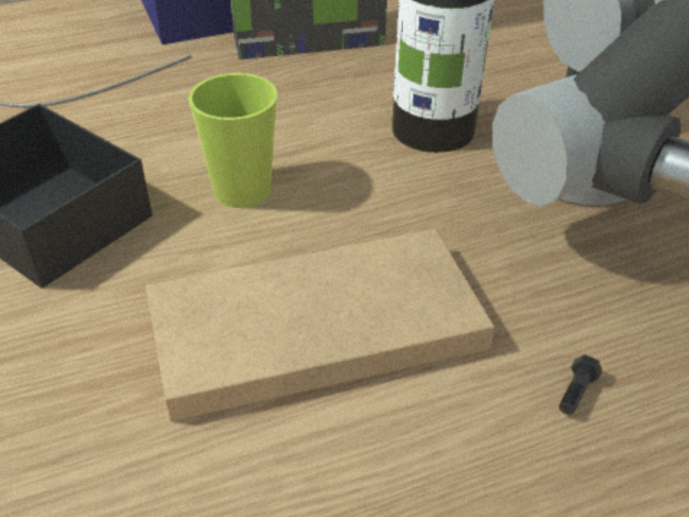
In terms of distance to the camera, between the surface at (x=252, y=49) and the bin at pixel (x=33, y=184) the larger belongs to the surface at (x=252, y=49).
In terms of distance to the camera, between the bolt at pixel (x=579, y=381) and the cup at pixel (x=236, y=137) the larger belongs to the cup.
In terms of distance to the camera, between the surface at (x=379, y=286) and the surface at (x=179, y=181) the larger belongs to the surface at (x=179, y=181).
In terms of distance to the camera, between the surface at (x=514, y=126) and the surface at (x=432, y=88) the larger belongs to the surface at (x=432, y=88).
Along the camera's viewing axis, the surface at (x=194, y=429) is 57cm out.
